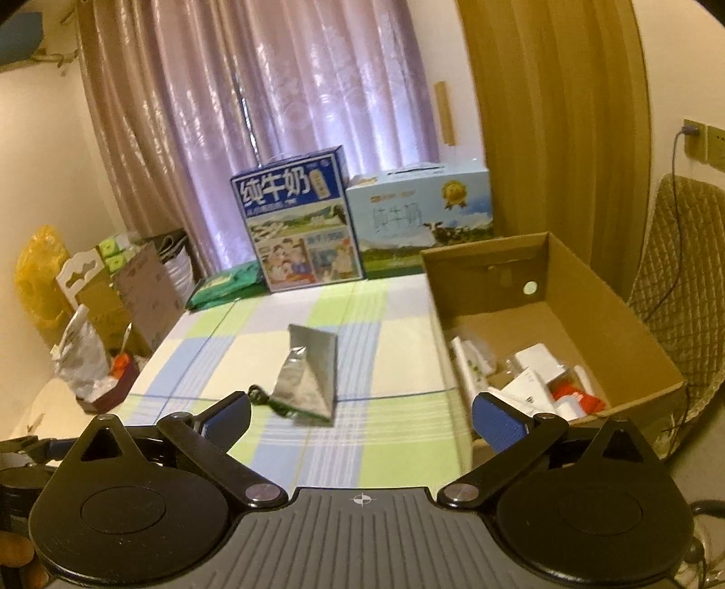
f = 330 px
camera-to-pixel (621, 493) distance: 46 millimetres
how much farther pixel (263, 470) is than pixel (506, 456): 314 millimetres
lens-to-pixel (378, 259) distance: 689 millimetres
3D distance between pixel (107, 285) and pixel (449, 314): 1241 millimetres
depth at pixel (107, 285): 1049 millimetres
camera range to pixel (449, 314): 549 millimetres
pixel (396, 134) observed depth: 1354 millimetres
